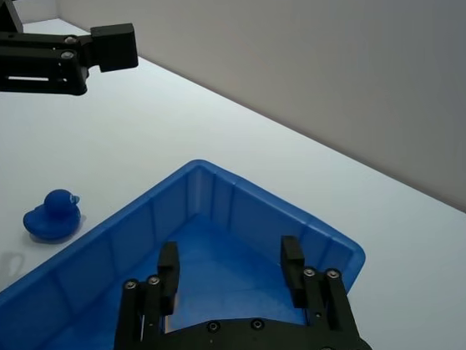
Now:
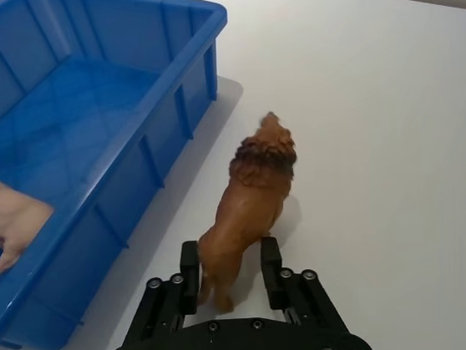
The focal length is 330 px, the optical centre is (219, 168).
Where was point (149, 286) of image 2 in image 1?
on the gripper
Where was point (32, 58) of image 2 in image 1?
[171, 219]
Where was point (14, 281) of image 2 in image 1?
out of view
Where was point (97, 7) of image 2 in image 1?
[243, 201]
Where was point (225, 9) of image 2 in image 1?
[364, 254]
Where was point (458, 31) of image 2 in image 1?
out of view
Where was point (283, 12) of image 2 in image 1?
[391, 217]
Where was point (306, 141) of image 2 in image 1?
out of view
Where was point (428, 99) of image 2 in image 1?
out of view
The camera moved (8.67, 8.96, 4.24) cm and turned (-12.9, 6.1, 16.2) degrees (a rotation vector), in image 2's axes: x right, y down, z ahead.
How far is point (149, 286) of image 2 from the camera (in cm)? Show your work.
Same point in image 1: it moves with the camera, so can't triangulate
Estimated depth ≈ 14.4 cm
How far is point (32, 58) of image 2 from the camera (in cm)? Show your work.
Same point in image 1: (171, 219)
Lens distortion: small
Without the rotation = (171, 219) rotated by (12.9, -6.1, -16.2) degrees = (142, 162)
Disparity in x = 142 − 32 = 110 px
Pixels from centre = 142 − 219 = -77 px
Depth = (focal length × move right − pixels from centre × move ahead) / disparity = (330 × 8.67 − (-77) × 4.24) / 110 = (2861.1 − (-326.48)) / 110 = 3187.58 / 110 = 29.0 cm
